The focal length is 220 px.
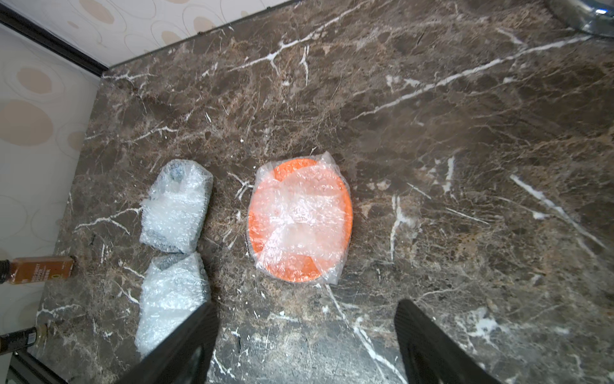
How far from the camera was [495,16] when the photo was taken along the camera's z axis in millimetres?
255

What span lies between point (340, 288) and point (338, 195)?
0.108m

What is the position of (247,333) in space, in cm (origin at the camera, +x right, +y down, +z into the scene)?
(-8.1, 18.7, 30.2)

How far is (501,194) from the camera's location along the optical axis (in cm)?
22.1

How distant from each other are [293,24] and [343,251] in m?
0.368

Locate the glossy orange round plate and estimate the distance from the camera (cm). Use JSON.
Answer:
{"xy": [263, 229], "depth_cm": 28.3}

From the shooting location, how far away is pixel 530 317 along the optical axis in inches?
7.72

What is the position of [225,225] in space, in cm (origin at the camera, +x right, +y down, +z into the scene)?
(-13.2, 5.4, 35.2)

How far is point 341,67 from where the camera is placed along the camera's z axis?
0.324m

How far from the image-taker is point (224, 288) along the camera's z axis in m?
0.330

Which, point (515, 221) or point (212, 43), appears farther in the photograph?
point (212, 43)

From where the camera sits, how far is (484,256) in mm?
217

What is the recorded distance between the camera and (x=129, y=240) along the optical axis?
17.41 inches

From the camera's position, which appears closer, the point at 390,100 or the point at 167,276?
the point at 390,100

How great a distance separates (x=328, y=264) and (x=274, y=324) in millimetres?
121

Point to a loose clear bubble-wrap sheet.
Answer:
(299, 213)

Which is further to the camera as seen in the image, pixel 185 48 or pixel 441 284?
pixel 185 48

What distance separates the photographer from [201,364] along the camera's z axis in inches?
3.26

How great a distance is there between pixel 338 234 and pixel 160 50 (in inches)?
24.52
